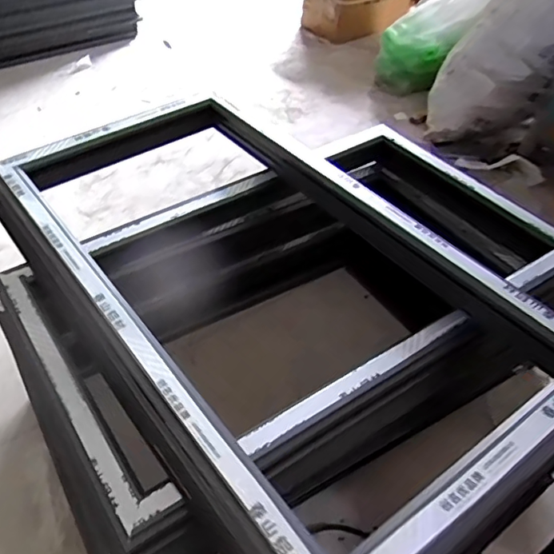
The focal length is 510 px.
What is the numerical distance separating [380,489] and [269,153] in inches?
26.41

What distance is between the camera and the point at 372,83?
234.0 centimetres

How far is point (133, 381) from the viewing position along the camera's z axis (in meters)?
0.617

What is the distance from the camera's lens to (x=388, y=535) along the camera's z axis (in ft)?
1.635

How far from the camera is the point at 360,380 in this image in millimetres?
708

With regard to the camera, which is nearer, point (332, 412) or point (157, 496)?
point (157, 496)

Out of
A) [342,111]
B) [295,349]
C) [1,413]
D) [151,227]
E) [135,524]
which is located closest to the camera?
[135,524]

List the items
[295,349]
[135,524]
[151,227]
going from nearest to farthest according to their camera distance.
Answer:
1. [135,524]
2. [151,227]
3. [295,349]

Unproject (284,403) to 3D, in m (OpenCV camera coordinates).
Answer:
(0.012, 0.369, 1.492)

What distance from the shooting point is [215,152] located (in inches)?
69.55

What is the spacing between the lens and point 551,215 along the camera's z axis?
1783 millimetres

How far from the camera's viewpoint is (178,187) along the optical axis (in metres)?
1.609

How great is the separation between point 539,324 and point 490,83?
141.5 centimetres

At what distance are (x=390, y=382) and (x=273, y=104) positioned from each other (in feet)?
5.307

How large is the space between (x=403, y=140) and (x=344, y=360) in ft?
1.953

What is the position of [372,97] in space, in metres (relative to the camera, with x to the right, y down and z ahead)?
(0.373, -0.741, 2.264)

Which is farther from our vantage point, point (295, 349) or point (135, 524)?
point (295, 349)

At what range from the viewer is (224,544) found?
20.95 inches

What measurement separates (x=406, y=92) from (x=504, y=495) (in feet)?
6.597

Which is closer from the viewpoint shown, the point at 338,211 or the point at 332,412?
the point at 332,412

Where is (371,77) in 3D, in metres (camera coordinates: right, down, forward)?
(0.381, -0.847, 2.341)

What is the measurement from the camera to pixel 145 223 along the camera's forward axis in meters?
0.895

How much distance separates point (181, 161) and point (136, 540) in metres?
1.374
